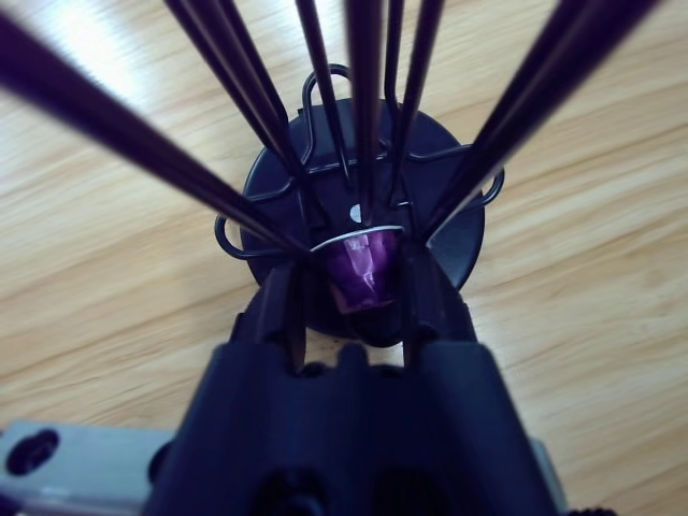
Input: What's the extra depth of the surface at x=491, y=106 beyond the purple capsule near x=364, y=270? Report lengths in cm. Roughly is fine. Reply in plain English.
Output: Roughly 5cm farther from the camera.
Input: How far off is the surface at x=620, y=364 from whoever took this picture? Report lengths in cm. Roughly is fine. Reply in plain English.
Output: 14cm.
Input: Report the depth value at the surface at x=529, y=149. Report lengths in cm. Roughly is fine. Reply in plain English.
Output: 15cm.
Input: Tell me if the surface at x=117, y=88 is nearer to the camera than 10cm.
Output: No
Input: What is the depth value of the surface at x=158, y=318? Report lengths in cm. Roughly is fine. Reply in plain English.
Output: 15cm or so.
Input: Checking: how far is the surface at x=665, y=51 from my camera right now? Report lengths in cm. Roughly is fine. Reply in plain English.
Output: 15cm, roughly.
